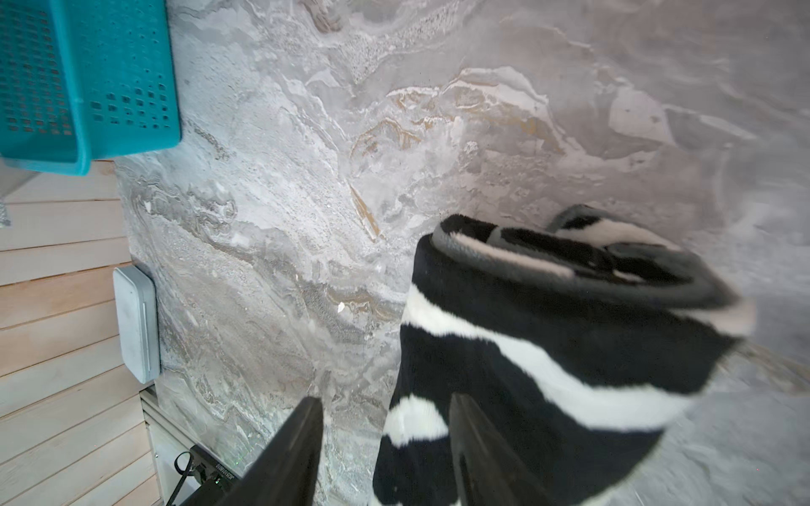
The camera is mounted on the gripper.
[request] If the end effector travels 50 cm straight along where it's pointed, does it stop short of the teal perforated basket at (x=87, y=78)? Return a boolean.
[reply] false
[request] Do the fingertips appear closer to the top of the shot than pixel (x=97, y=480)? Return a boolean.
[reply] true
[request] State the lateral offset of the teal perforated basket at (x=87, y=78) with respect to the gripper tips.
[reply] 29.3 cm to the left
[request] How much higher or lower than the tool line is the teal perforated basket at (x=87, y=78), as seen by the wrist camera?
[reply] 10.5 cm up
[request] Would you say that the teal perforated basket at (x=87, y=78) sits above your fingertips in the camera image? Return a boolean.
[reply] true
